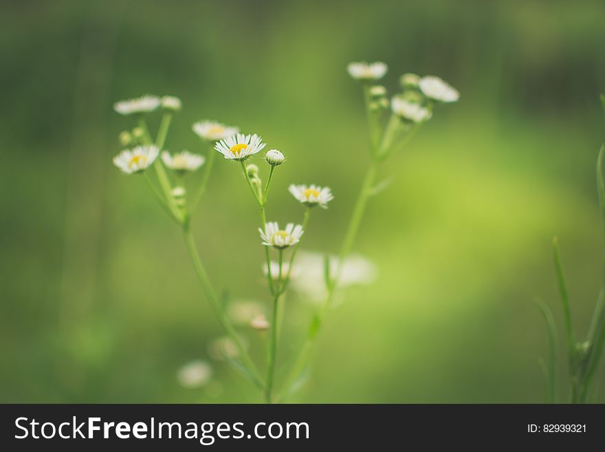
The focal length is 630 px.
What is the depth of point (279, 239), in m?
0.175
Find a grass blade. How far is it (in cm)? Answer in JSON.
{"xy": [564, 298], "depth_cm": 16.9}
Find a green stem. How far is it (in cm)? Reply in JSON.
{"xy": [218, 308], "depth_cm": 19.8}
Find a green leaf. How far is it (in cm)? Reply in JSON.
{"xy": [241, 369], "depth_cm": 19.4}
